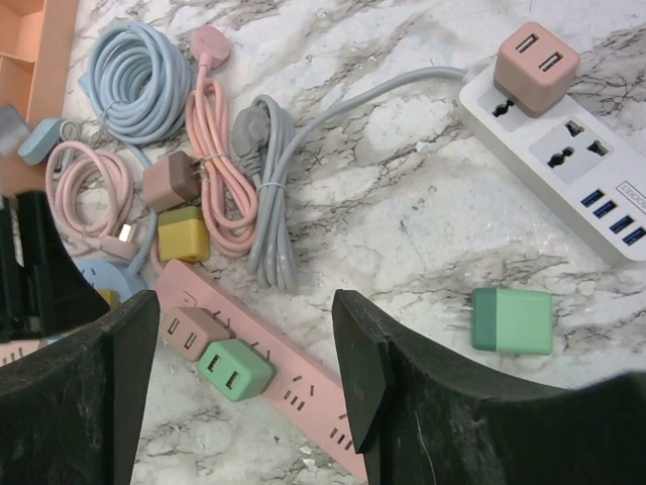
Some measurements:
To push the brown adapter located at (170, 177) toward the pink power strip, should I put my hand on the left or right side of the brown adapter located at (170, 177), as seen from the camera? left
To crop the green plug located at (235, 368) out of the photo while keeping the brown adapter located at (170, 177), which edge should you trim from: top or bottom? bottom
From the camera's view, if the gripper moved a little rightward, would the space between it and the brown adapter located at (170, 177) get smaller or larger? larger
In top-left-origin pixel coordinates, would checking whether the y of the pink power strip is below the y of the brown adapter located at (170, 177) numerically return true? no
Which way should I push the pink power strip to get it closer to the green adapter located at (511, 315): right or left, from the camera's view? right
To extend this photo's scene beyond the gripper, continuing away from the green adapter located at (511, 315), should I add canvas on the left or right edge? left
